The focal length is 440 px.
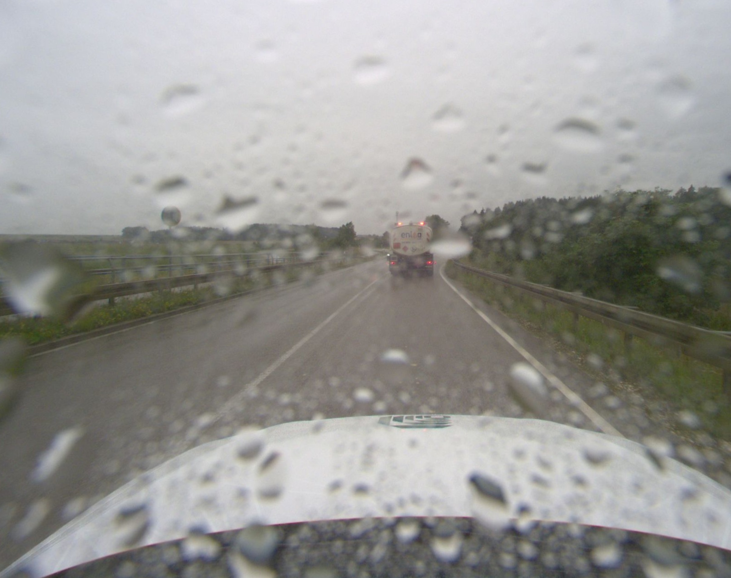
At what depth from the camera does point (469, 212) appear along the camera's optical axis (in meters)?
23.0

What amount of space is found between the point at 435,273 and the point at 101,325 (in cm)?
1715

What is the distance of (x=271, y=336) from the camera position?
821 centimetres

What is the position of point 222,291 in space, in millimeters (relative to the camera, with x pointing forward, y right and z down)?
(14831, -4480, 32)

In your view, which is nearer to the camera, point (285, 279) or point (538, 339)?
point (538, 339)

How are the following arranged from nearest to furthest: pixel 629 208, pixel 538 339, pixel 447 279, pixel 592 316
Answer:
pixel 592 316 → pixel 538 339 → pixel 629 208 → pixel 447 279

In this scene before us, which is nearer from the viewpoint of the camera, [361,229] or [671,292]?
[671,292]

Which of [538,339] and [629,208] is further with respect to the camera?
[629,208]

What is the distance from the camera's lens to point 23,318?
29.2 ft

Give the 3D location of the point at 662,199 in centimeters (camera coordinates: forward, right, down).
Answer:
(1370, 993, -293)

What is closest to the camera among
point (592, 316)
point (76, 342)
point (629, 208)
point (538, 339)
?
point (592, 316)

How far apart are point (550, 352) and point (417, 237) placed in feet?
58.5

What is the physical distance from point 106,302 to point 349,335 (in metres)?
5.94

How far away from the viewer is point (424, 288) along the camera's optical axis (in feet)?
78.5

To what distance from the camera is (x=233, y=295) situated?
15352mm

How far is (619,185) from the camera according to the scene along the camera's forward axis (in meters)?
14.9

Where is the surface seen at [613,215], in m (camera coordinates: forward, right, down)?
(14.71, 8.81, -2.56)

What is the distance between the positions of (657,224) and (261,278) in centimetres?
1593

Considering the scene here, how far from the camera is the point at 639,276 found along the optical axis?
1366 centimetres

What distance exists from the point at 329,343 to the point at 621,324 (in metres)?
4.25

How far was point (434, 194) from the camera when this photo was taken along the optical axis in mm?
23362

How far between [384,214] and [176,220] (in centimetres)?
1248

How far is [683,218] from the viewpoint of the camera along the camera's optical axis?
12976mm
